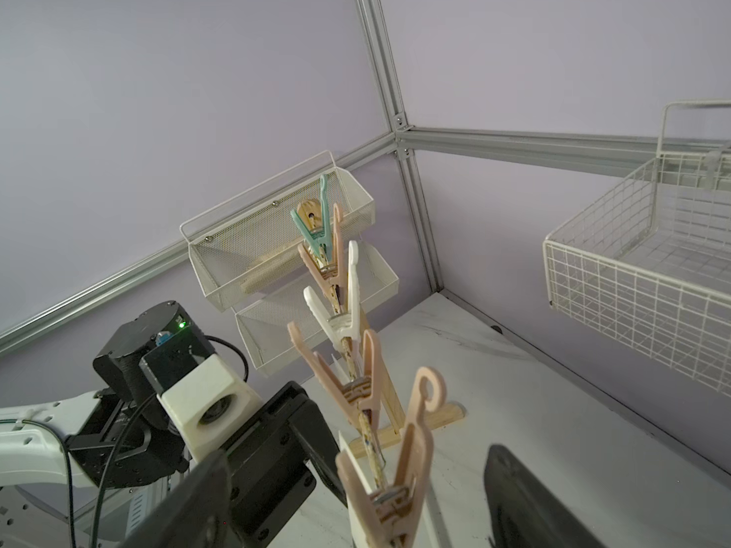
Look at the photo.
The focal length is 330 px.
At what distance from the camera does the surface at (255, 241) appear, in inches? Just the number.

25.9

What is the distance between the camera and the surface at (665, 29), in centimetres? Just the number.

30.3

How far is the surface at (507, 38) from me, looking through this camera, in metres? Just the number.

0.434

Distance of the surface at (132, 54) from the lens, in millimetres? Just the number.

504

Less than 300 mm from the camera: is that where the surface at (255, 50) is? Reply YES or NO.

NO.

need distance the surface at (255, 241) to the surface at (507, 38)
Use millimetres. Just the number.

510

